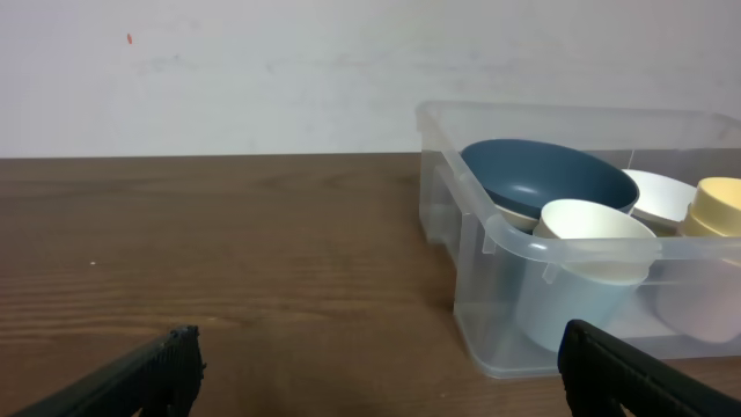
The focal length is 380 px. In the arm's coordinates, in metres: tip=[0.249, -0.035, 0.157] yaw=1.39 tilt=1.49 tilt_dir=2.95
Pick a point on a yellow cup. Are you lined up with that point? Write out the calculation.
Yellow cup: pixel (716, 204)
Spot straight below the gripper: below the picture
Gap right in the picture: about 0.252 m
Gap up in the picture: about 0.168 m
Picture right, in the arm's axes = (cos(yaw), sin(yaw)) = (cos(1.39), sin(1.39)) = (0.180, 0.984)
Picture up, in the arm's axes = (-sin(yaw), cos(yaw)) = (-0.984, 0.180)
Move = gap right * picture right + gap up * picture up = 0.252 * (0.180, 0.984) + 0.168 * (-0.984, 0.180) = (-0.120, 0.278) m
Goal = tip + move = (0.249, -0.035) + (-0.120, 0.278) = (0.129, 0.243) m
Distance to move = sqrt((-0.120)^2 + 0.278^2) = 0.303 m
Lined up (within 0.02 m)? 0.303 >= 0.02, so no
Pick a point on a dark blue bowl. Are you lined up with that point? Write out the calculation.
Dark blue bowl: pixel (530, 173)
Spot straight below the gripper: below the picture
Gap right in the picture: about 0.195 m
Gap up in the picture: about 0.336 m
Picture right, in the arm's axes = (cos(yaw), sin(yaw)) = (cos(1.39), sin(1.39)) = (0.180, 0.984)
Picture up, in the arm's axes = (-sin(yaw), cos(yaw)) = (-0.984, 0.180)
Move = gap right * picture right + gap up * picture up = 0.195 * (0.180, 0.984) + 0.336 * (-0.984, 0.180) = (-0.296, 0.252) m
Goal = tip + move = (0.249, -0.035) + (-0.296, 0.252) = (-0.047, 0.217) m
Distance to move = sqrt((-0.296)^2 + 0.252^2) = 0.389 m
Lined up (within 0.02 m)? 0.389 >= 0.02, so no
